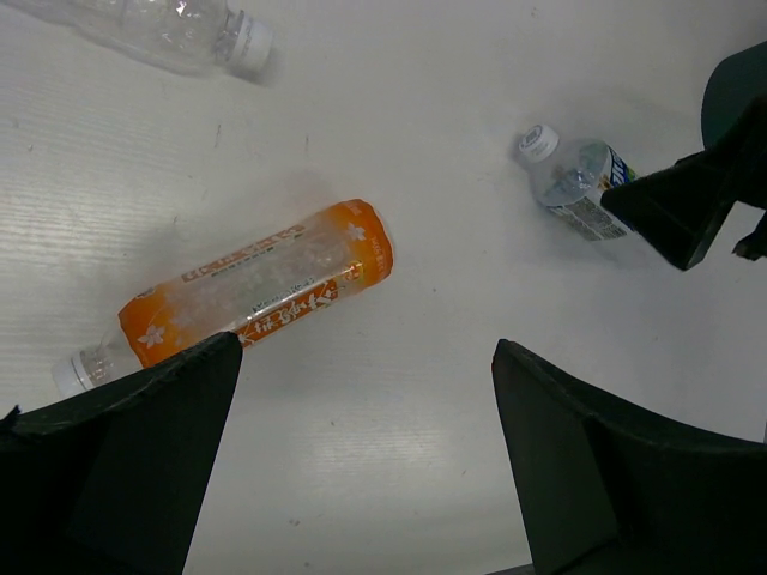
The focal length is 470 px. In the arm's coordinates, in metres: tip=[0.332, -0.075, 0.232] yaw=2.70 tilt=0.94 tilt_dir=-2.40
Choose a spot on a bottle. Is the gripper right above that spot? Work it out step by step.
Bottle: at (285, 276)
Spot straight below the gripper: (259, 311)
Gap right in the picture ≈ 0.017 m
Gap up in the picture ≈ 0.021 m
Picture right, in the arm's axes = (cos(yaw), sin(yaw)) = (cos(2.70), sin(2.70)) = (-0.904, 0.427)
Picture up, in the arm's axes = (-sin(yaw), cos(yaw)) = (-0.427, -0.904)
Move = gap right × picture right + gap up × picture up = 0.017 × (-0.904, 0.427) + 0.021 × (-0.427, -0.904) = (-0.024, -0.012) m
New position = tip + move = (0.332, -0.075) + (-0.024, -0.012) = (0.308, -0.087) m
Distance to move = √((-0.024)² + (-0.012)²) = 0.027 m
Lined up (within 0.02 m)? 0.027 ≥ 0.02, so no
